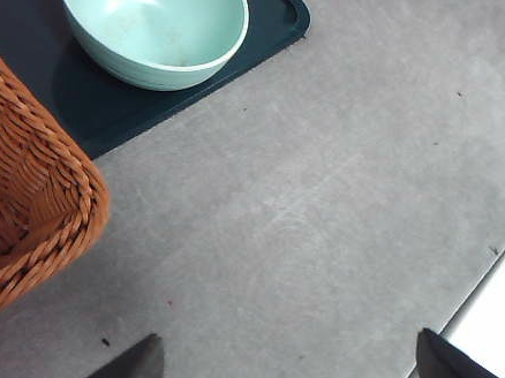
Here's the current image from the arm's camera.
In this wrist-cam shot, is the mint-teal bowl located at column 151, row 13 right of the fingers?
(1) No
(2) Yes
1
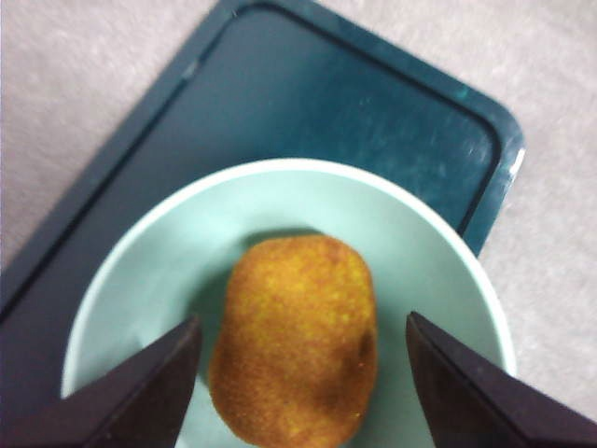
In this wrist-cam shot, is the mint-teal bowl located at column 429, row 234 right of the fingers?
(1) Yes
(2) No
1
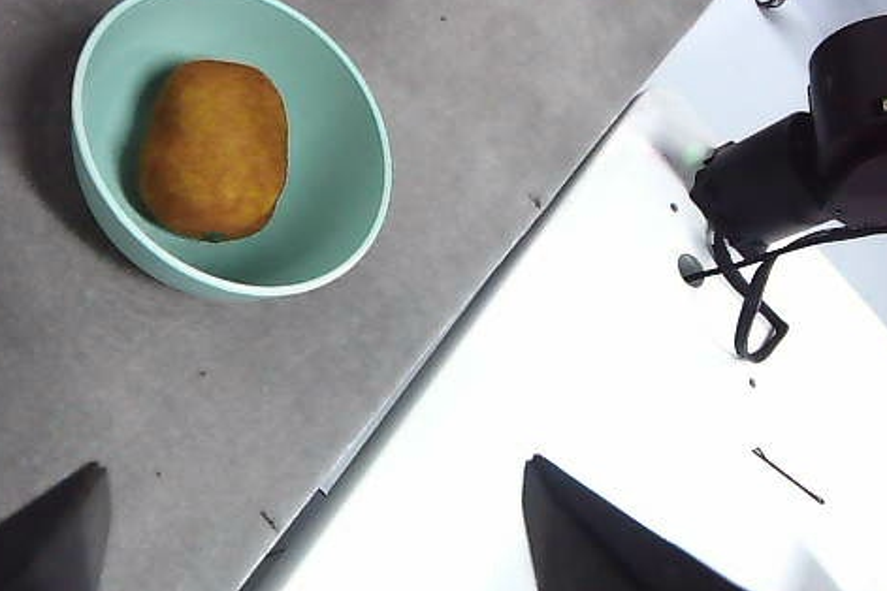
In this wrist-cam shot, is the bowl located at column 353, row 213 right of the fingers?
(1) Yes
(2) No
1
